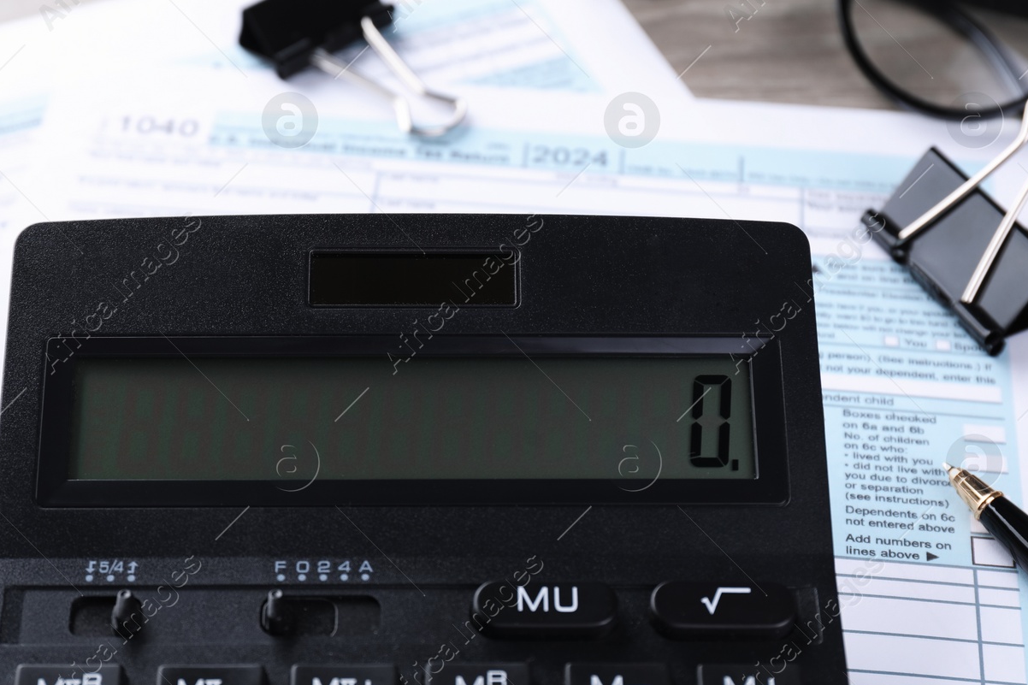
Prompt: In this image, which is closer: the black binder clip near 986,239 or the calculator display screen? Format: JSON
Response: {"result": "calculator display screen"}

Prompt: is the binder clip silver handle near 1022,193 nearer to camera compared to the point at 718,535
Format: JSON
Response: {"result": false}

Prompt: depth from camera for the point at 883,311
In m, please. Format: JSON
Response: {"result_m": 0.324}

